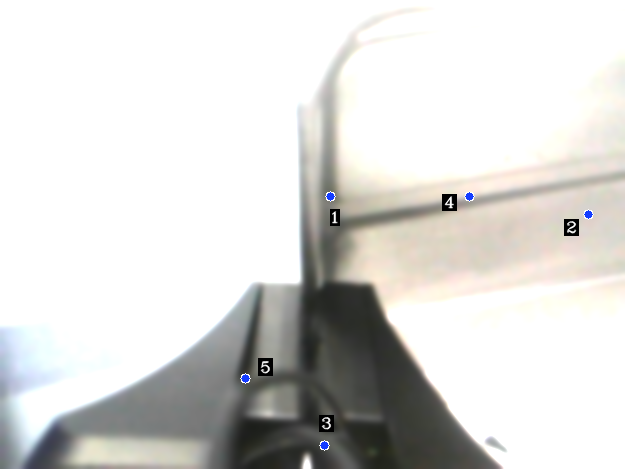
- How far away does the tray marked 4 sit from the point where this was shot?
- The depth is 16.5 centimetres.
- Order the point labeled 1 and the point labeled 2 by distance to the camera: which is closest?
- The point labeled 1 is the nearer one.
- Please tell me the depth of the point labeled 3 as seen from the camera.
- 6.8 centimetres or so.
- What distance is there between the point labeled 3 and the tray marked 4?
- Roughly 11.7 centimetres.
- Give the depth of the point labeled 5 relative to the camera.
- About 7.7 centimetres from the camera.
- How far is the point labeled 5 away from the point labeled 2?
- Around 15.1 centimetres.
